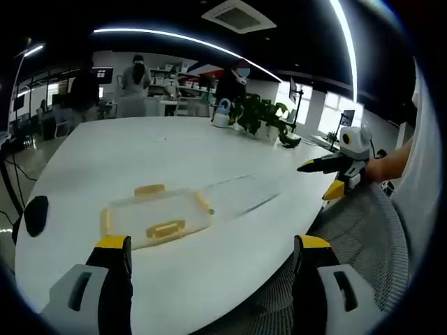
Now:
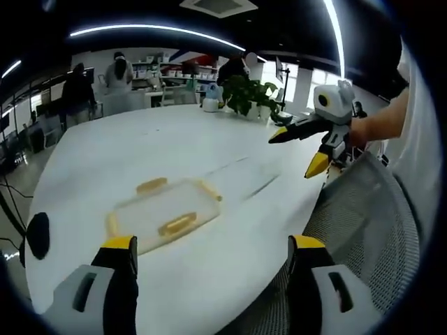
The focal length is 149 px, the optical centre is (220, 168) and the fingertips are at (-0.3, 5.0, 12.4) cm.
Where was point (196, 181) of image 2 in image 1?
[192, 192]
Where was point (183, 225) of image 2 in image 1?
[171, 230]
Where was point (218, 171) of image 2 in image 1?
[216, 185]
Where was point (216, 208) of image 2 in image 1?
[207, 220]
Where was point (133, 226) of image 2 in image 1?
[125, 225]
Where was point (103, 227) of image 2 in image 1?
[98, 219]
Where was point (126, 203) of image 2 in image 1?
[123, 203]
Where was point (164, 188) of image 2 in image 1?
[160, 194]
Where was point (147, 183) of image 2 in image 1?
[145, 187]
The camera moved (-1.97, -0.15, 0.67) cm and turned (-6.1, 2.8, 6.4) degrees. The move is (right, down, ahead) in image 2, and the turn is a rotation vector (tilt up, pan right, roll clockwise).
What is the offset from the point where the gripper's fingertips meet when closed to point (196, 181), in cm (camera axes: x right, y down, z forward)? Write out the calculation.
Same point in image 1: (192, 192)
Lens distortion: small
Corrected for the turn = (192, 192) rotated by (6.1, -2.8, -6.4) degrees = (187, 179)
Parallax in x = 187 - 196 = -9 px, too small to triangulate
Depth ~ 31.4 cm
Right of the camera ~ -5.2 cm
Down from the camera ~ 2.6 cm
From the fingertips = (right, down, depth) - fingertips = (-5.2, 2.6, 31.4) - (-0.3, 5.0, 12.4) = (-4.9, -2.4, 19.0) cm
Between the fingers? no
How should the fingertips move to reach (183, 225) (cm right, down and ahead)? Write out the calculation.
Same point in image 1: (171, 230)
Lens distortion: too large to triangulate
Depth ~ 19.0 cm
Right of the camera ~ -5.2 cm
Down from the camera ~ 7.8 cm
From the fingertips = (right, down, depth) - fingertips = (-5.2, 7.8, 19.0) - (-0.3, 5.0, 12.4) = (-4.9, 2.8, 6.6) cm
Between the fingers? no
